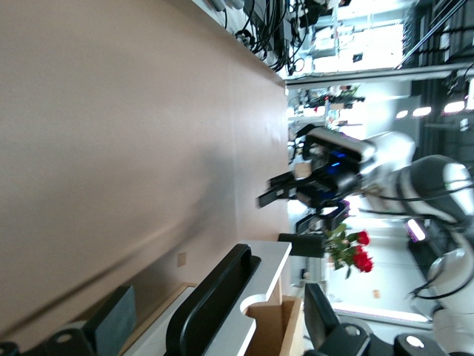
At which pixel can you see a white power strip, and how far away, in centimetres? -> not found
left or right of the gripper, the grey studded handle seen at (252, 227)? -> not visible
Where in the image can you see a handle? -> (215, 305)
